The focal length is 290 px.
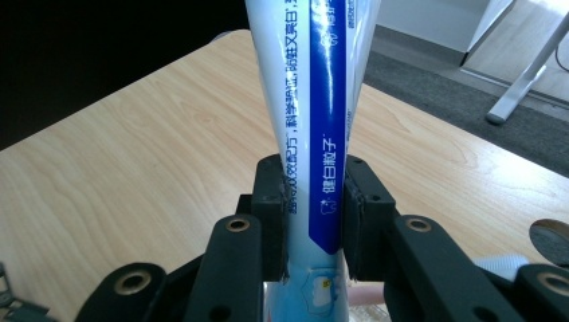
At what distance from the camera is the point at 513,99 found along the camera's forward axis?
1.165 m

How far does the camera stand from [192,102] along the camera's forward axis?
0.422 meters

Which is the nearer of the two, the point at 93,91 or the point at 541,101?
the point at 93,91

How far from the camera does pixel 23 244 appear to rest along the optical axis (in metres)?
0.298

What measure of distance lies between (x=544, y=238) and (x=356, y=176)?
30.5 cm

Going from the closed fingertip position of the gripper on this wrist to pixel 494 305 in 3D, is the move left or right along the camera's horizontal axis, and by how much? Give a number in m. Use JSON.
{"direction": "right", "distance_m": 0.025}

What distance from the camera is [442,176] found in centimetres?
31.7

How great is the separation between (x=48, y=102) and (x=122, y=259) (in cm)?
52.1

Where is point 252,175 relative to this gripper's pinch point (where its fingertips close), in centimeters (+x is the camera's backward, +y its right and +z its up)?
(-22.2, -4.4, -1.0)

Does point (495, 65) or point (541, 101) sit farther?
point (495, 65)

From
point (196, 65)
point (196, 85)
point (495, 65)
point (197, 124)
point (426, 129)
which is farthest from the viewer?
point (495, 65)

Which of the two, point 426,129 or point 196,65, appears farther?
point 196,65

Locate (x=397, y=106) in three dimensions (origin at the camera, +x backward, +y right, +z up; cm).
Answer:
(-39.0, 15.2, 7.2)

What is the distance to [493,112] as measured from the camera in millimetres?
1134

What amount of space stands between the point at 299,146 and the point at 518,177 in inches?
13.27

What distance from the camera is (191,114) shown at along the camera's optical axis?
1.336ft

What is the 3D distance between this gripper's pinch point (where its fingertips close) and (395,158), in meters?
0.253

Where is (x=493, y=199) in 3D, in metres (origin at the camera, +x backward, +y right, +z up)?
(-0.295, 0.213, -0.039)

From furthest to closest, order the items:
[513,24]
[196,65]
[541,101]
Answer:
[513,24], [541,101], [196,65]

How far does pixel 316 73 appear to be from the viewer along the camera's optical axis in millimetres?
78

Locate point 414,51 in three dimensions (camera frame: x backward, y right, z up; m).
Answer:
(-1.480, 0.663, 0.556)

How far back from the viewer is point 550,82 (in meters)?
1.267

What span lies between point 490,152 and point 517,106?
113.7 centimetres

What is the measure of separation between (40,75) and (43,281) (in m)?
0.499

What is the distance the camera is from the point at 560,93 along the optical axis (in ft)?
4.006

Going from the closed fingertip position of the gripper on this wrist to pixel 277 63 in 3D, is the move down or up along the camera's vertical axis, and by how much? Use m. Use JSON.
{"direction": "up", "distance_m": 0.033}

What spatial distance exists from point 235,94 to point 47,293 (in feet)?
1.012
